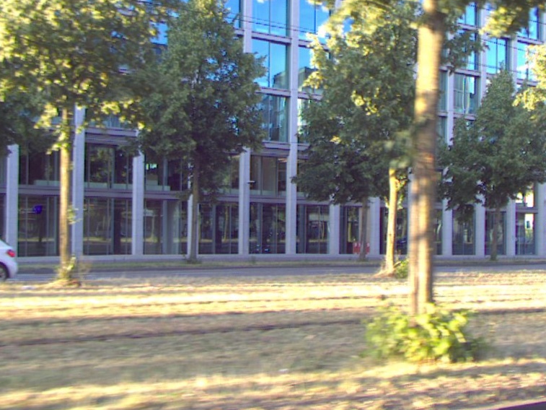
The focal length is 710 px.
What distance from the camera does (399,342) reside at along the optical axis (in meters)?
6.92

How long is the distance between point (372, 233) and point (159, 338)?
149 feet

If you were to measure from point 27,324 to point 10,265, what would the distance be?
912cm

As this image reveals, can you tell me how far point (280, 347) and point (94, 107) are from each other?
10265 millimetres

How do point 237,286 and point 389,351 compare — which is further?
point 237,286

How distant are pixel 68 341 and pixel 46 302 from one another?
4.05 m

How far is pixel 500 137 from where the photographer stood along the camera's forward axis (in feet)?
134

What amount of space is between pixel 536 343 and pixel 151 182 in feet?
162

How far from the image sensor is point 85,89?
52.4ft

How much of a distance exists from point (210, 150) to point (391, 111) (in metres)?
11.7

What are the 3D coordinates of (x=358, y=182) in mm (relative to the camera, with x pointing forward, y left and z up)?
(37570, -4390, 1089)

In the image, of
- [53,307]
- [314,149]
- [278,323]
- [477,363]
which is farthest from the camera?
[314,149]

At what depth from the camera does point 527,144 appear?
44.4 metres

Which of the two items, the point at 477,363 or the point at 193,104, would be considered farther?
the point at 193,104

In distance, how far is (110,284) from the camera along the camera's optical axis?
1560 centimetres

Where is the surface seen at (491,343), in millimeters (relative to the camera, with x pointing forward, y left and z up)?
(7462, -2224, -1376)

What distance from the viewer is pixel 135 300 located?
39.2 feet

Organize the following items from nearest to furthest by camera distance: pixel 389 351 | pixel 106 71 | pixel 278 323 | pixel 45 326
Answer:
pixel 389 351
pixel 45 326
pixel 278 323
pixel 106 71

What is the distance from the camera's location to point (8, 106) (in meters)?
26.0

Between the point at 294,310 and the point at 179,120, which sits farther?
the point at 179,120

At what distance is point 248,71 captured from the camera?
32.1 m

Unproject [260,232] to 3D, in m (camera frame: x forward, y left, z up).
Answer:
(51.38, 1.03, -1.87)

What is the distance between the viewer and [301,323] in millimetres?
9814
